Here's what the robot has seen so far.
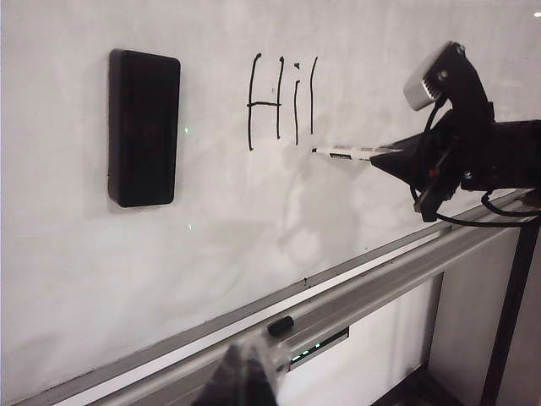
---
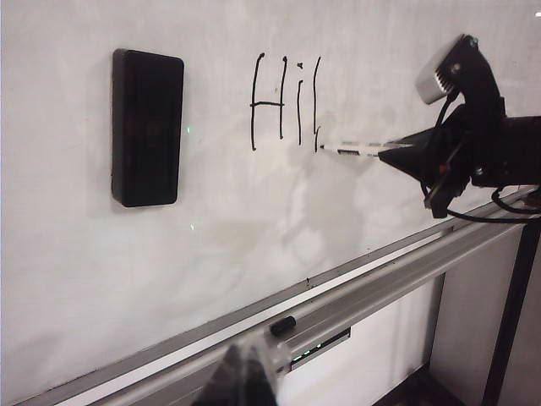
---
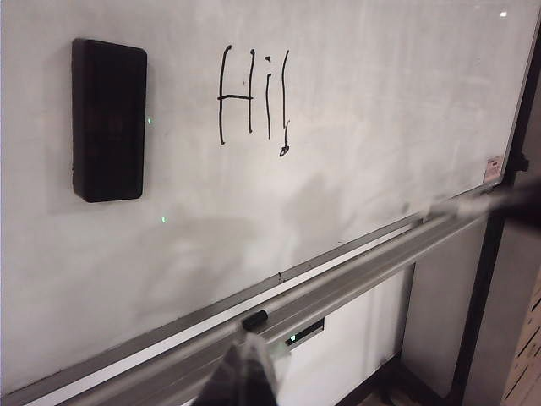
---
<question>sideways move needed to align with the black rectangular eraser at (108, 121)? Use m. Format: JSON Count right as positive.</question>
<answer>{"right_m": -0.127}</answer>
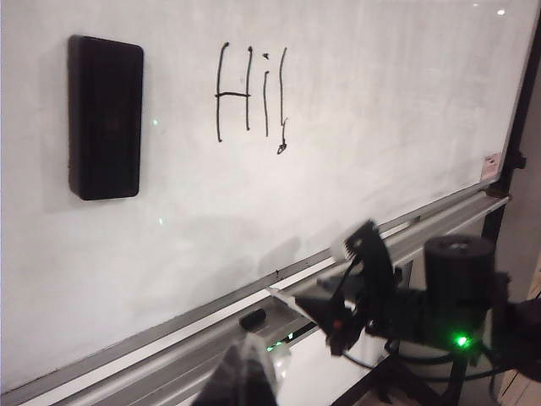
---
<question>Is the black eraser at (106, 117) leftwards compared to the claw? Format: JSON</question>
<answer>{"result": true}</answer>
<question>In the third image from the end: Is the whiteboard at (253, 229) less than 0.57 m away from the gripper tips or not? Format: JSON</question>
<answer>{"result": true}</answer>
